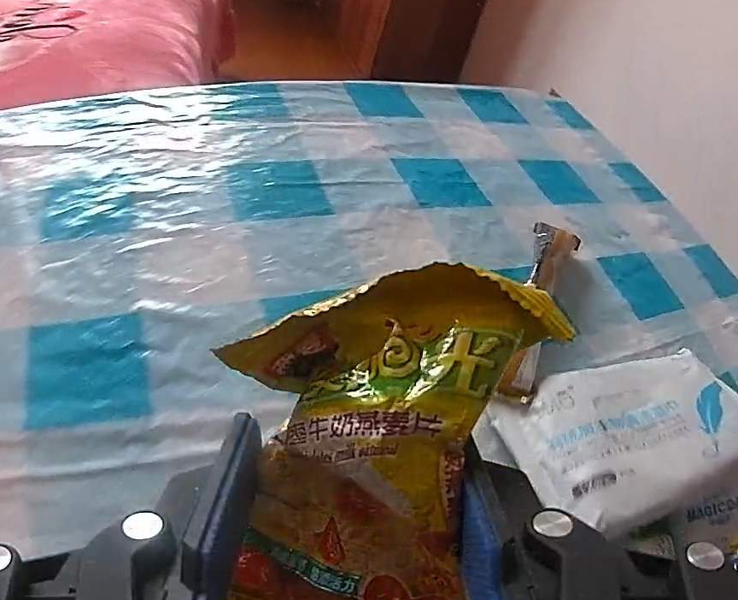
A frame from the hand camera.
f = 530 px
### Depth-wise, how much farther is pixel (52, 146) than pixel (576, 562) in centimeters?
Approx. 22.4 cm

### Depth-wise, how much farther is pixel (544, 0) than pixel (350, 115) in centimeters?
Approx. 78.3 cm

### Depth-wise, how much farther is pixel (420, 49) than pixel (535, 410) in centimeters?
Approx. 130.8 cm

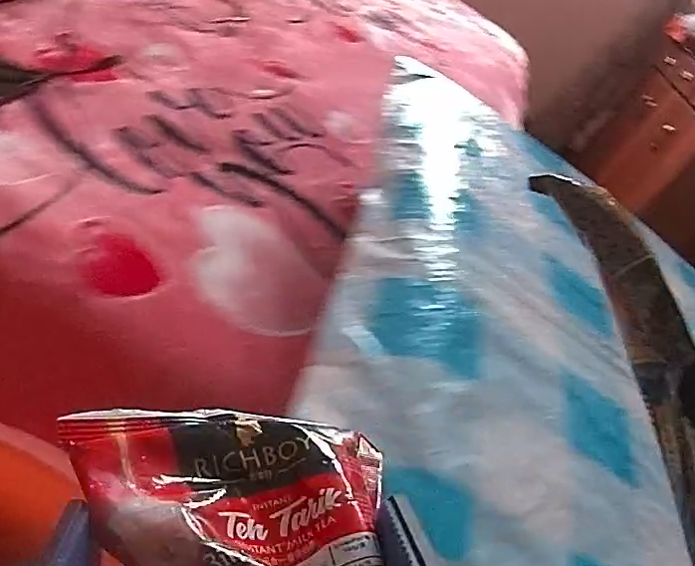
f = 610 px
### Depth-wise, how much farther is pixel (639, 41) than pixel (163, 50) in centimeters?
Approx. 182.7 cm

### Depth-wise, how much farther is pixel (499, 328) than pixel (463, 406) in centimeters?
Approx. 5.5 cm

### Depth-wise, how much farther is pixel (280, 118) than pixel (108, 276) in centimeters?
Approx. 24.4 cm

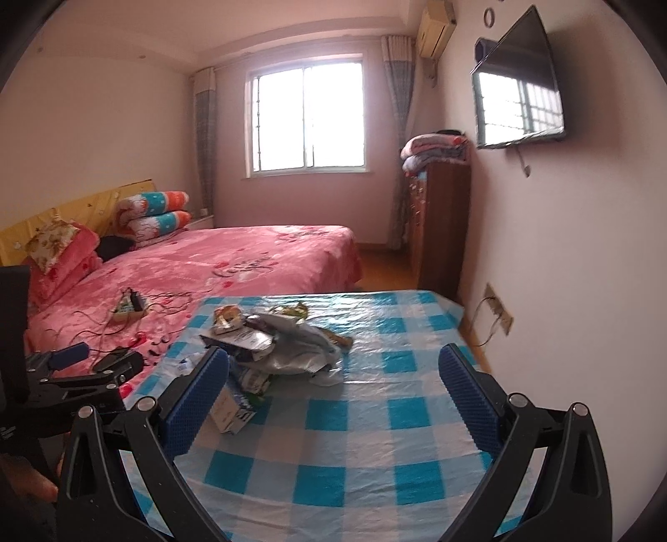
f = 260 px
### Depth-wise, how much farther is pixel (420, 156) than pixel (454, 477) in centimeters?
Approx. 123.6 cm

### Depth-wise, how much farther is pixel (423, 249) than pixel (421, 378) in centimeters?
Approx. 128.6 cm

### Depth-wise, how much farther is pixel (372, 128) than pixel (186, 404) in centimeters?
Approx. 229.5 cm

